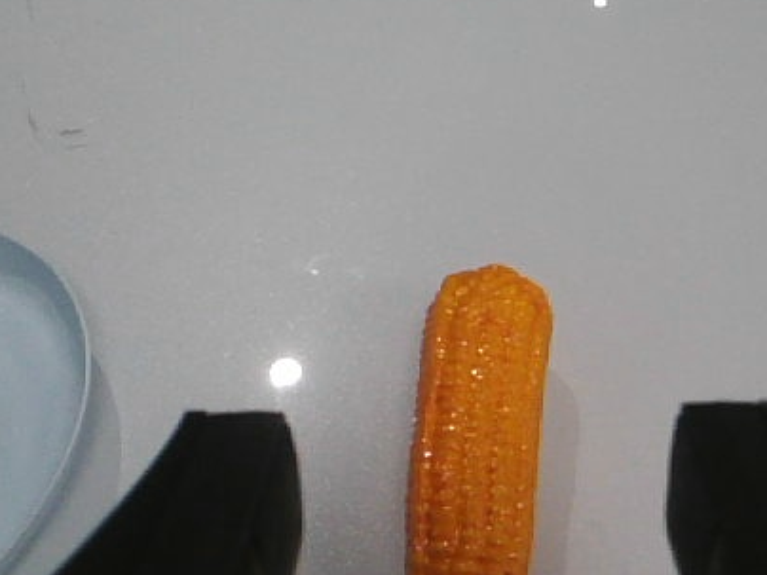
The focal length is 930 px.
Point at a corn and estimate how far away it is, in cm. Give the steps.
Position in the image: (473, 473)
Edge pixels: (411, 469), (536, 480)
Apparent size = sqrt((536 - 411)**2 + (480 - 469)**2) = 125 px
True size ~ 3.9 cm
Depth = focal length * true size / apparent size = 930 * 3.9 / 125 = 29.0 cm
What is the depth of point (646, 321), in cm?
36.8
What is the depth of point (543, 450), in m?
0.34
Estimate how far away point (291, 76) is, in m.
0.46
